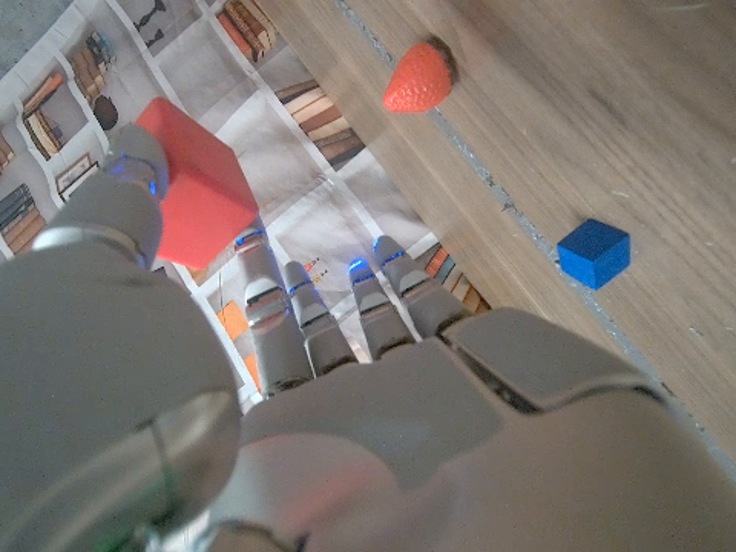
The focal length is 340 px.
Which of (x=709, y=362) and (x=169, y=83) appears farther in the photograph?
(x=169, y=83)

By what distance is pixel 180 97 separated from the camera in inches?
25.06

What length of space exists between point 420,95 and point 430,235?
1.106ft

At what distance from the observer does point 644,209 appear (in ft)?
0.63

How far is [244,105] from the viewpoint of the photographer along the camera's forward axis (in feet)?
2.02

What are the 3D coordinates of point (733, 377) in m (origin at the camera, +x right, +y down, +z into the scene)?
(0.203, 0.053, 0.214)

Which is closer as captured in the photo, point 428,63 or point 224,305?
point 428,63

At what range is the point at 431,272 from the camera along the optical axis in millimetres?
567

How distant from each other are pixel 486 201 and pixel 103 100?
77.5 centimetres

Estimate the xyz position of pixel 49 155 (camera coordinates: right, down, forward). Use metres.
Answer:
(-0.662, -0.230, 0.653)

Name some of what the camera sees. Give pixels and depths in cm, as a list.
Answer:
- blue cube (592, 252): 21.5 cm
- strawberry (420, 77): 24.3 cm

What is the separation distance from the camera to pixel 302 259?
580 millimetres

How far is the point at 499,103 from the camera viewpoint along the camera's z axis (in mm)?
236

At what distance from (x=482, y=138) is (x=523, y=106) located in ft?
0.19

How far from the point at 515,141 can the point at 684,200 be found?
10.0 centimetres

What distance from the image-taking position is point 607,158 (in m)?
0.19

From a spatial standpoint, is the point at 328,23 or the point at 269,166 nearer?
the point at 328,23

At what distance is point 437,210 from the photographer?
47.8 cm
